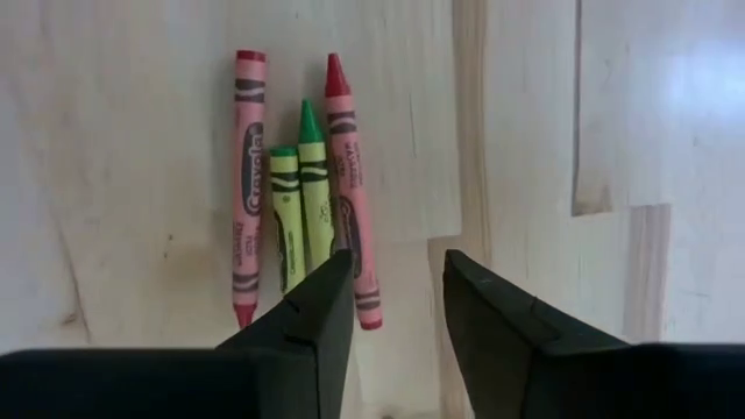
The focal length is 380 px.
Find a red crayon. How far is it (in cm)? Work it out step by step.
Pixel: (340, 100)
Edge pixels: (332, 53), (369, 329)
Apparent size = sqrt((369 - 332)**2 + (329 - 53)**2) = 278 px
Actual size ~ 9.2 cm
Depth = focal length * actual size / apparent size = 380 * 9.2 / 278 = 12.6 cm
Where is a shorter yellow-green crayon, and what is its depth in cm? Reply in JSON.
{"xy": [283, 155], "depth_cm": 11.6}
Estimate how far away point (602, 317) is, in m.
0.155
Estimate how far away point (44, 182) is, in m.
0.114
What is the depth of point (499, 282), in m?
0.085
